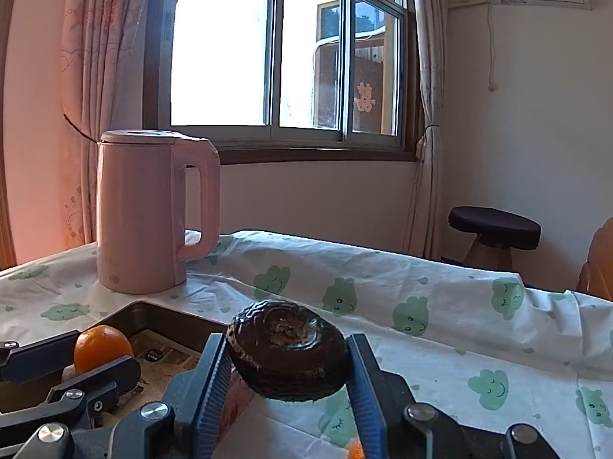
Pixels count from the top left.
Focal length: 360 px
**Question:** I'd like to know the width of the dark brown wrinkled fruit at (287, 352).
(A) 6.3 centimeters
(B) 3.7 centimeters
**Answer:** (B) 3.7 centimeters

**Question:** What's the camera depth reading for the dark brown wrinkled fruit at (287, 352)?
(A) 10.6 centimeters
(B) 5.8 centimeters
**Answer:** (A) 10.6 centimeters

